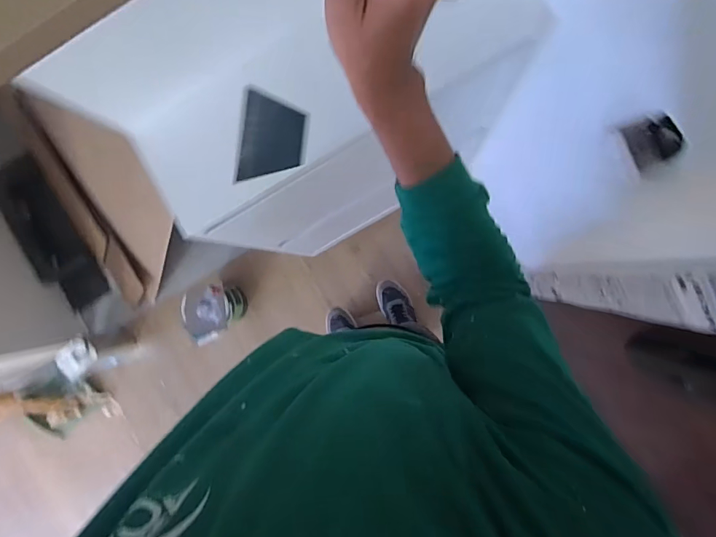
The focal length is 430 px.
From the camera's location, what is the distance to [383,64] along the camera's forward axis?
0.998ft

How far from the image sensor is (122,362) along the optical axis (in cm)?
191.7

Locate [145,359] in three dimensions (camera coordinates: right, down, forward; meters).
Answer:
(-0.939, 0.406, 1.949)

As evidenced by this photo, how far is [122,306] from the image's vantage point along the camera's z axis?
1.874m

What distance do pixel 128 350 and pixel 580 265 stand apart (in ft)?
5.981

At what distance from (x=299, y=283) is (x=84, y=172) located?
35.38 inches

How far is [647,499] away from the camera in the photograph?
244 millimetres

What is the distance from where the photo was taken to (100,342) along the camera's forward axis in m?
1.859

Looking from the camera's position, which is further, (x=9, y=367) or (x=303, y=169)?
(x=9, y=367)

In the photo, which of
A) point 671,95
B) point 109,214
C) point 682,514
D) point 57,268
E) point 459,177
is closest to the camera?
point 459,177

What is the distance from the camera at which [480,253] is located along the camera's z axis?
0.420m

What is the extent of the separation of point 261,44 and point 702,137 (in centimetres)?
57.5

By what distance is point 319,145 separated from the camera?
659 mm

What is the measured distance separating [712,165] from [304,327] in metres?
1.413

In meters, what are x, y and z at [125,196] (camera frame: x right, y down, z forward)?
(-0.869, -0.268, 1.663)

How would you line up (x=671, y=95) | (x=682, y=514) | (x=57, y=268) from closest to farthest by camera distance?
(x=671, y=95) < (x=682, y=514) < (x=57, y=268)

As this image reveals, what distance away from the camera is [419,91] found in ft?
1.169

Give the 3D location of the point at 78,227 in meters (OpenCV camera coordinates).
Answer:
(-1.109, -0.162, 1.768)

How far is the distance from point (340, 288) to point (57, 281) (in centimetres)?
122.4

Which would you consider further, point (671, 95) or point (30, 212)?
point (30, 212)

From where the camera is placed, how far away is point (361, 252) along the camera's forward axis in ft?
5.957

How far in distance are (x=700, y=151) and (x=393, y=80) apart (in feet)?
1.344

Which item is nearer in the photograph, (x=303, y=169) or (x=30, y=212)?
(x=303, y=169)
